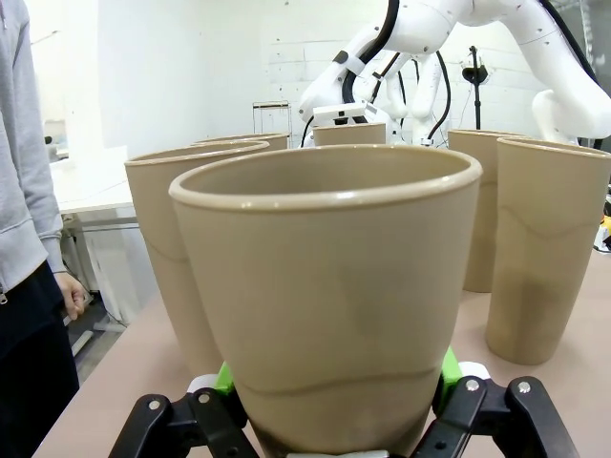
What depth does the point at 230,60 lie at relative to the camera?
3.05 meters

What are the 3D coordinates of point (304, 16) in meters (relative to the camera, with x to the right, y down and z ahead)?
(-0.030, -2.151, 2.927)

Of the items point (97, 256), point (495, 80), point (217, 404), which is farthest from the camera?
point (495, 80)

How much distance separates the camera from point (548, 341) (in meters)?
0.20

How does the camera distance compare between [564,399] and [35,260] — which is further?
[35,260]

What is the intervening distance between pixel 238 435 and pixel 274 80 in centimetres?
348.3

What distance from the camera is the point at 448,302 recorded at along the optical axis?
74mm

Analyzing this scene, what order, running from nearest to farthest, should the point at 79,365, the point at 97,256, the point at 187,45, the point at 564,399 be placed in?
the point at 564,399, the point at 79,365, the point at 97,256, the point at 187,45

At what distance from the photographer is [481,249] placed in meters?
0.30

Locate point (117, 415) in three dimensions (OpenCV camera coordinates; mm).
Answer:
(-130, 124, 191)

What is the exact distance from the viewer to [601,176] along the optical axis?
15.1 centimetres

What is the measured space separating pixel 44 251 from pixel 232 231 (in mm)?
595

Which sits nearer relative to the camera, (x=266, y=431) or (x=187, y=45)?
(x=266, y=431)

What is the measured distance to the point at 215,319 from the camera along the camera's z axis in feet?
0.26

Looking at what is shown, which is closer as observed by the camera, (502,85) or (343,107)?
(343,107)

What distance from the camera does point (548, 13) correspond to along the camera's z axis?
474 mm

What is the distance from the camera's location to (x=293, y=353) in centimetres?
7.0

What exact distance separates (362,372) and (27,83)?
70.3 centimetres

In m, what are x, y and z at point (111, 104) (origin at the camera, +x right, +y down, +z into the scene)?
(-1.024, -0.687, 1.518)

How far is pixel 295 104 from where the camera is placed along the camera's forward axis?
324.8cm

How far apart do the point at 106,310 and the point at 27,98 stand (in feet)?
6.18

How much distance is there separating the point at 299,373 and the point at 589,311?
0.34 meters

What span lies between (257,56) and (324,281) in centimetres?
352.2
